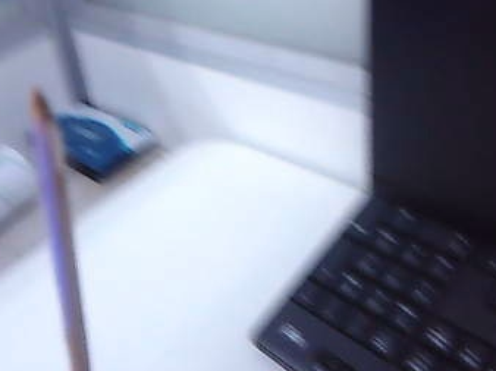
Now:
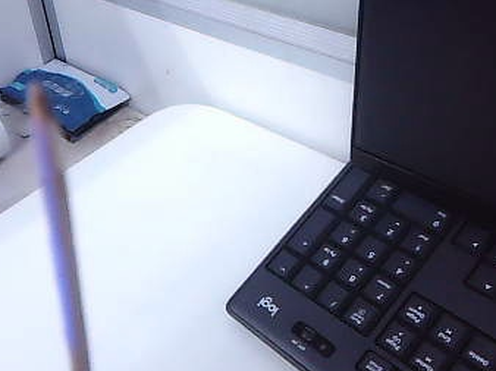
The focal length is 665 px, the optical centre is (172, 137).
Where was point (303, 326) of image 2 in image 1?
[327, 354]
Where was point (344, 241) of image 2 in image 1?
[366, 269]
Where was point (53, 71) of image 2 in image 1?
[79, 115]
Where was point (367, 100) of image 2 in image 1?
[379, 128]
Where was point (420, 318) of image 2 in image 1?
[443, 342]
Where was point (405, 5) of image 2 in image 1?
[407, 34]
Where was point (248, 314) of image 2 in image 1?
[273, 345]
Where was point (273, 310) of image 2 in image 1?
[297, 340]
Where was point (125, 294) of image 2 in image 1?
[152, 329]
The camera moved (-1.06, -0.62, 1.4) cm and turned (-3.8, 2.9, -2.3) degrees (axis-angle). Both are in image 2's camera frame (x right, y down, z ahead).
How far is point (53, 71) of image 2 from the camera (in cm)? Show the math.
Match in image 1: (79, 115)
Lens distortion: small
Without the rotation = (79, 115) rotated by (3.8, -2.9, 2.3) degrees = (46, 66)
Parallax in x = 46 - 53 = -7 px, too small to triangulate
Estimated depth ~ 76.9 cm
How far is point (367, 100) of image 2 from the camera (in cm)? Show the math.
Match in image 1: (379, 128)
Lens distortion: small
Without the rotation = (379, 128) rotated by (3.8, -2.9, 2.3) degrees = (344, 92)
Parallax in x = 344 - 367 = -23 px
Pixels from centre = 344 - 172 = 172 px
Depth = (focal length * move right - pixels from centre * move ahead) / parallax = (665 * (-1.06) - 172 * 1.4) / (-23) = (-704.9 - 240.8) / (-23) = -945.7 / (-23) = 41.1 cm
